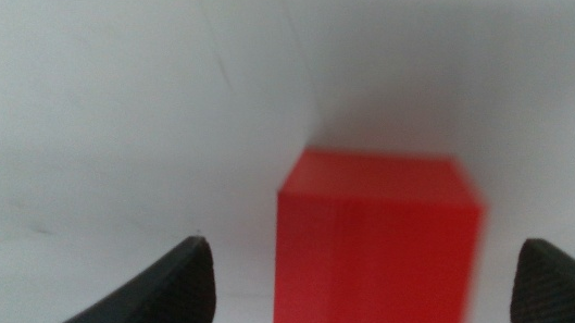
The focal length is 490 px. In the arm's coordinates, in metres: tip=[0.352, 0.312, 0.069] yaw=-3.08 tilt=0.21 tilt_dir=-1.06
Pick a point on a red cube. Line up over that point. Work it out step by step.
Red cube: pixel (374, 246)
Spot straight below the gripper: (364, 255)
Error right in the picture ~ 0.003 m
Error up in the picture ~ 0.003 m
Picture right, in the arm's axes = (cos(yaw), sin(yaw)) = (cos(-3.08), sin(-3.08)) = (-0.998, -0.062)
Picture up, in the arm's axes = (-sin(yaw), cos(yaw)) = (0.062, -0.998)
Move = error right * picture right + error up * picture up = 0.003 * (-0.998, -0.062) + 0.003 * (0.062, -0.998) = (-0.003, -0.003) m
New position = tip + move = (0.352, 0.312) + (-0.003, -0.003) = (0.349, 0.309) m
Distance to move = sqrt((-0.003)**2 + (-0.003)**2) = 0.004 m
Lined up already (within 0.02 m)? 0.004 < 0.02, so yes
